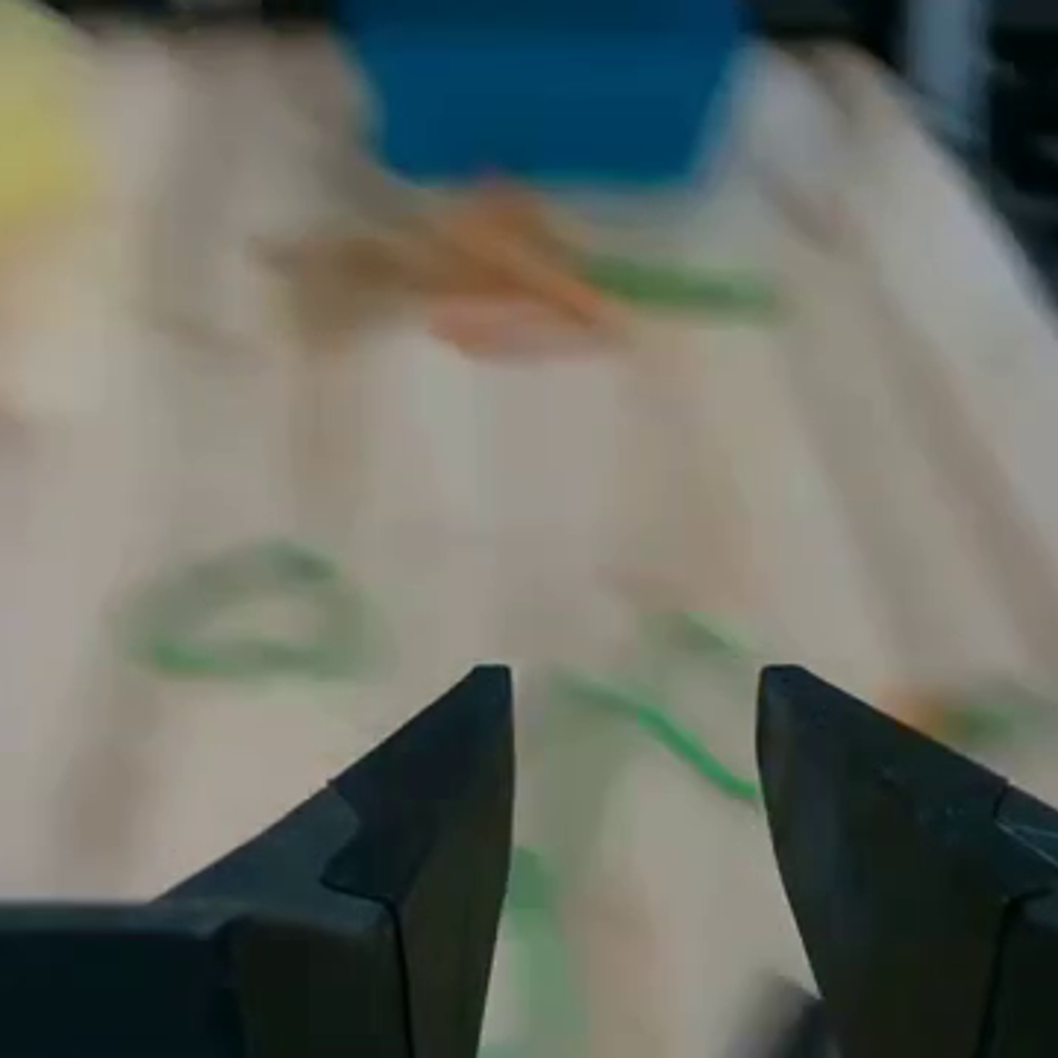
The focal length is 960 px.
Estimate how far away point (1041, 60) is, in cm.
62.8
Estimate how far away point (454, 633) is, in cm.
30.3
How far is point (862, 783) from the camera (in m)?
0.08
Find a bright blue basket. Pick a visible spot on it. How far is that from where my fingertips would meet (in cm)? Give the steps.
Where the fingertips would meet: at (640, 704), depth ≈ 11.0 cm
Bright blue basket: at (533, 89), depth ≈ 44.5 cm
Ahead = object depth - fingertip depth = 44.5 - 11.0 = 33.5 cm
Right of the fingertips ≈ -1.9 cm
Down from the fingertips ≈ -23.0 cm
Distance = √(ahead² + right² + down²) = √(33.5² + (-1.9)² + (-23.0)²) = 40.7 cm
